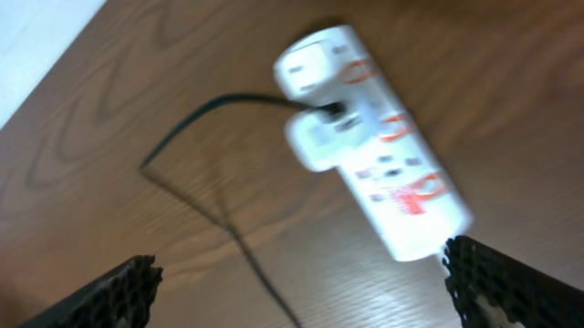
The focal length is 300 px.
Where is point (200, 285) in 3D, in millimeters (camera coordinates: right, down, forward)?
(-108, 149, 357)

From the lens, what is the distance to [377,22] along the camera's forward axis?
0.834ft

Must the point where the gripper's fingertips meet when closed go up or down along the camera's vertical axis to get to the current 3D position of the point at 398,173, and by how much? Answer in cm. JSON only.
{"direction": "up", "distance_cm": 2.6}

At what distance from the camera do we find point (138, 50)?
0.35 meters

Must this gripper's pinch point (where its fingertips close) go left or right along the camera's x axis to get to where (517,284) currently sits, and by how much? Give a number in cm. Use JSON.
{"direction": "right", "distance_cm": 5.0}

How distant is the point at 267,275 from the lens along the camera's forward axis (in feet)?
1.05

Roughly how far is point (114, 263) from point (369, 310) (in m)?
0.34

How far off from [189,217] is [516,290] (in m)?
0.33

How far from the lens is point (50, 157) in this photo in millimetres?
431

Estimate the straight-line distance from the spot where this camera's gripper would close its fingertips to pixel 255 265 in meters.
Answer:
0.25

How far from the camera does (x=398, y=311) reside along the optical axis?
27.5 centimetres

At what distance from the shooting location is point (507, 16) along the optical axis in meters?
0.22

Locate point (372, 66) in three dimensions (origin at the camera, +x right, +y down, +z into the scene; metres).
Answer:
(0.073, -0.084, 0.260)

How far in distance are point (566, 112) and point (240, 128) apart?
0.27 metres

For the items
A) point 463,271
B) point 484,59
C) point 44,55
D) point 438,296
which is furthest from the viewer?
point 44,55

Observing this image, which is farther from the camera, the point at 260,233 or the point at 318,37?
the point at 260,233

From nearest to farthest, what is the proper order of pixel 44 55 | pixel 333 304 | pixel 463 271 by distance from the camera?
pixel 463 271 → pixel 333 304 → pixel 44 55

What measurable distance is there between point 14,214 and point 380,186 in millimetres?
581

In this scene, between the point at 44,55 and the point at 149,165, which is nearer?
the point at 149,165

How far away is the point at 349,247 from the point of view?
0.936 feet

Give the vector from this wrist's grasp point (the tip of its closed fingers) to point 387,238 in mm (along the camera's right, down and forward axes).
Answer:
(82, 28, 152)

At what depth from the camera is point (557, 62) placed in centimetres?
21.4

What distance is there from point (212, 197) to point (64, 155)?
0.25m

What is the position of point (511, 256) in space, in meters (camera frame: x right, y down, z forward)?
(0.180, 0.076, 0.237)

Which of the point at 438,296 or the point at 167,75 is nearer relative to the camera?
the point at 438,296

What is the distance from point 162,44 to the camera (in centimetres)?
33.7

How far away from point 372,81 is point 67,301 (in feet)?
0.76
